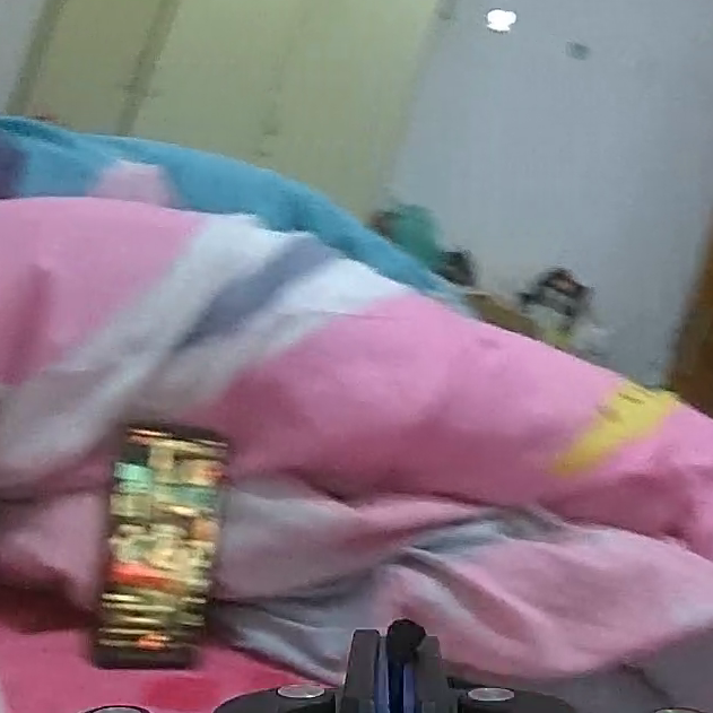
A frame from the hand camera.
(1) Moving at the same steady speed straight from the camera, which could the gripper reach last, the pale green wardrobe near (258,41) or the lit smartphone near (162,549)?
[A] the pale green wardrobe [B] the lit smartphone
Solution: A
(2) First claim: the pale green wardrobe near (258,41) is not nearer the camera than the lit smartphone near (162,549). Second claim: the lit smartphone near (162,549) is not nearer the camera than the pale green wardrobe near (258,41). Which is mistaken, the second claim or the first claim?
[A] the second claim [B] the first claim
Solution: A
